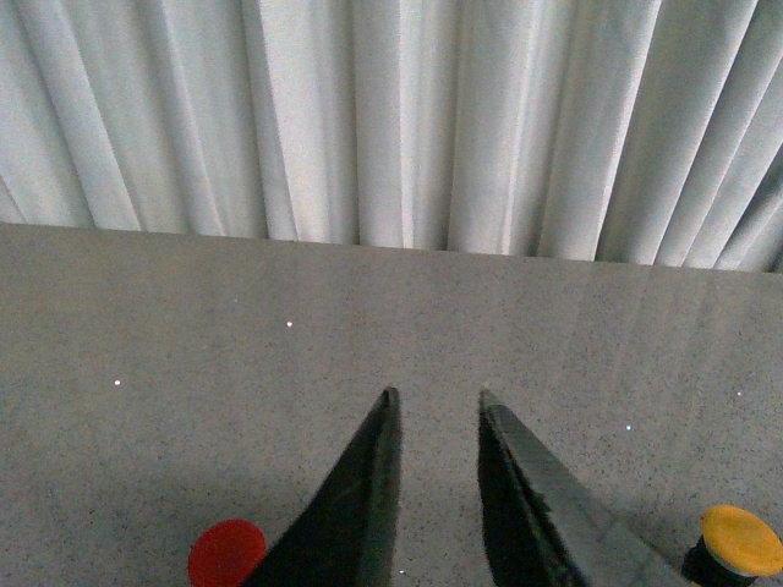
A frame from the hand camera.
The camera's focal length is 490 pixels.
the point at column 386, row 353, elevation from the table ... 0 centimeters
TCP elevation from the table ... 24 centimeters
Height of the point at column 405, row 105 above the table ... 21 centimeters
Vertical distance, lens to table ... 31 centimeters
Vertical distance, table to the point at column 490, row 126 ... 18 centimeters
